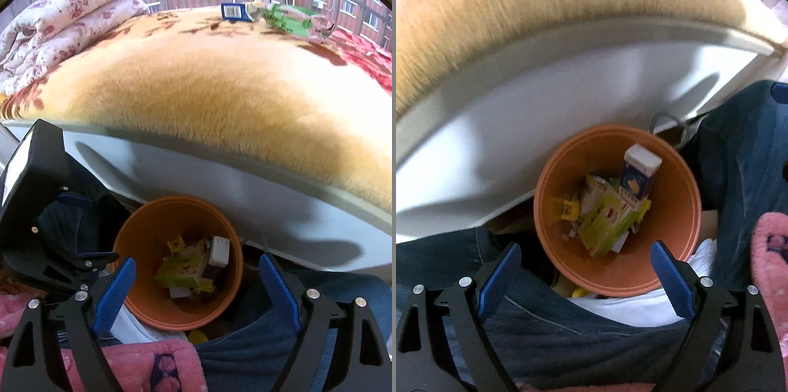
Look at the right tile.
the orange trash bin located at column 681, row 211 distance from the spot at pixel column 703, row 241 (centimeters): 8.4
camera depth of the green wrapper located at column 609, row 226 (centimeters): 36.6
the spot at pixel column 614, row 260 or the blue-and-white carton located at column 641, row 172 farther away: spot at pixel column 614, row 260
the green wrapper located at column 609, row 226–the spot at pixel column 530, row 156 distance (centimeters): 21.0
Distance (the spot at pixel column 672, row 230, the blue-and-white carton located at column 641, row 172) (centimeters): 12.6
